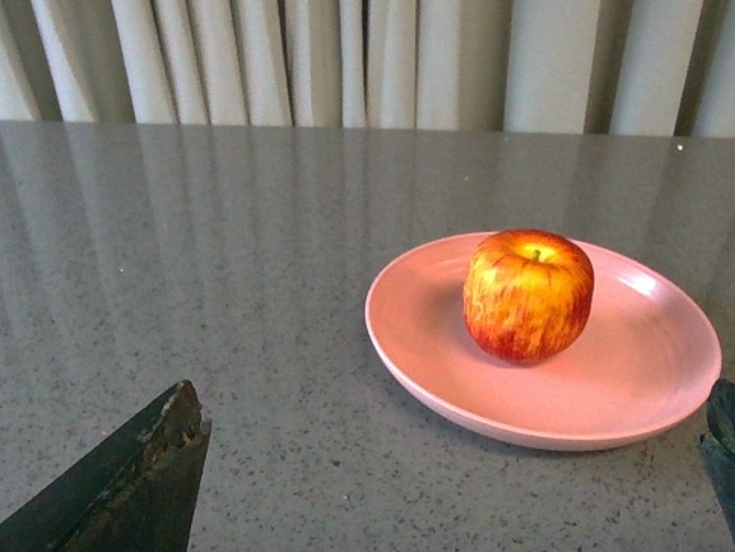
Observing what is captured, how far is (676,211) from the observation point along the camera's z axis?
0.532 metres

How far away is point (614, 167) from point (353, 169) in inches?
10.79

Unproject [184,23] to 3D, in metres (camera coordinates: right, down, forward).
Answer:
(-0.206, -0.284, 0.679)

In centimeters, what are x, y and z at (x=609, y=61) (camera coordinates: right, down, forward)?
(28.9, -25.6, 70.1)

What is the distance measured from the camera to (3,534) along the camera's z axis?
6.8 centimetres

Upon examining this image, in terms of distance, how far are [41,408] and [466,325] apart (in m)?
0.239

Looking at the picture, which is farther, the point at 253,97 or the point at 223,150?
the point at 253,97

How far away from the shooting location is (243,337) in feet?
1.216

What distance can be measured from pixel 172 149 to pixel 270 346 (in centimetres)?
38.8

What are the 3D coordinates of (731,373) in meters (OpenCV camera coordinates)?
(0.210, 0.056, 0.340)

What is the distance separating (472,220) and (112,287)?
0.286 m

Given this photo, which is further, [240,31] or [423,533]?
[240,31]

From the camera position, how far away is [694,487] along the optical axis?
0.887 feet

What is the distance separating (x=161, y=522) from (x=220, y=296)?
335mm

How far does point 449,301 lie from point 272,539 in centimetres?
18.9

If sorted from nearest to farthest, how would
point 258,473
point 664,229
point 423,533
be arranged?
point 423,533, point 258,473, point 664,229

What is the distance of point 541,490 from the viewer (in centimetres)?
27.0

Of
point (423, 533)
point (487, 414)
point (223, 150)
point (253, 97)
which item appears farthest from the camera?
point (253, 97)

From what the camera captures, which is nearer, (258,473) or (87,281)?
(258,473)

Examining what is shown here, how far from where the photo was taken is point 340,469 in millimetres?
282

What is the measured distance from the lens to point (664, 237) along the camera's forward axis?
0.488 metres

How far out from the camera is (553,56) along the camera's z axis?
2.216 ft

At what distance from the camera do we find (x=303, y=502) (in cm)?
26.6
